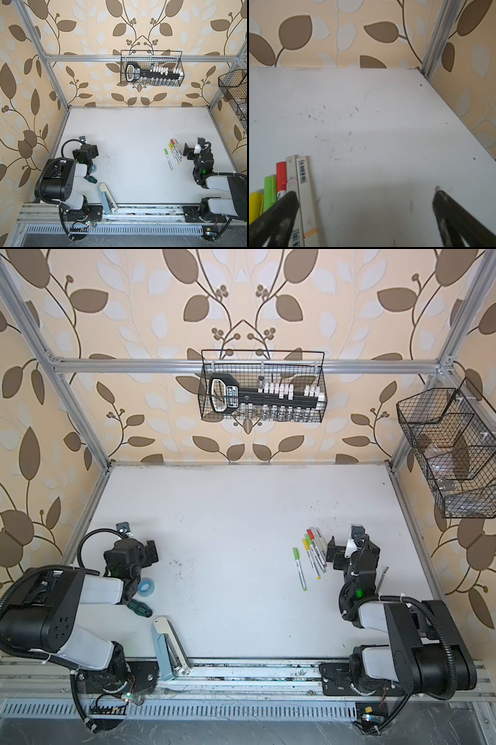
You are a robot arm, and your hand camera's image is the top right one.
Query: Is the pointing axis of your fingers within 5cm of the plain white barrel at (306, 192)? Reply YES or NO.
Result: NO
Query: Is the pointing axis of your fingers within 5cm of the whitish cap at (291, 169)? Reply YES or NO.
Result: NO
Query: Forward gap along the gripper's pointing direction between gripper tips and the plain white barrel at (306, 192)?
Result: ~5.5cm
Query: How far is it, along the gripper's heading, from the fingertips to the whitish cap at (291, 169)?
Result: ~8.2cm
